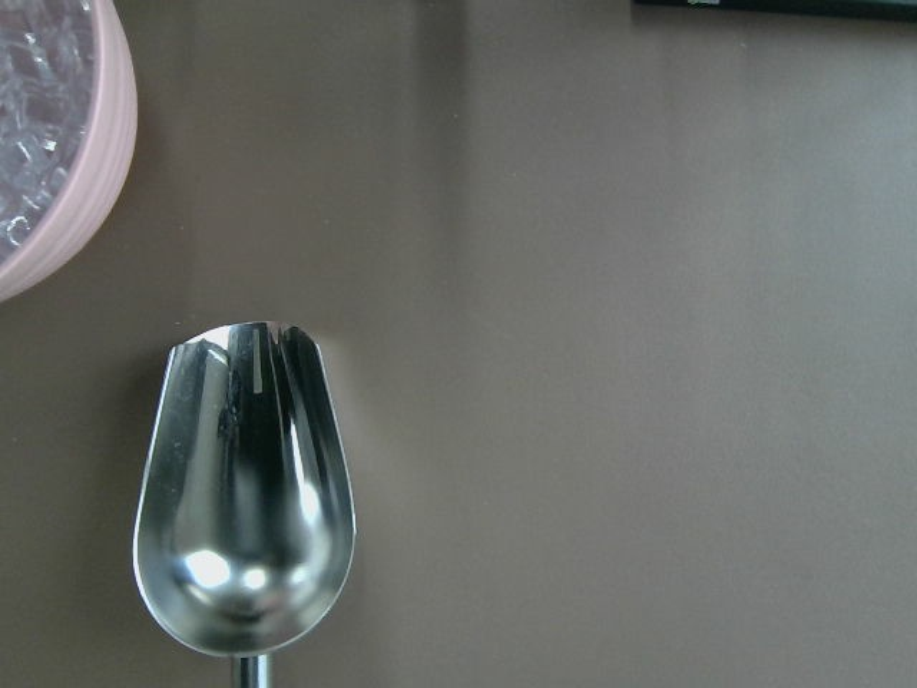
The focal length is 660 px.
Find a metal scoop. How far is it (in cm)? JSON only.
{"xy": [244, 488], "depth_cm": 30.2}
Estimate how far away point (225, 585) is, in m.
0.298
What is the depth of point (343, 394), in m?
0.326
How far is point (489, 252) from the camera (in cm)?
32.7
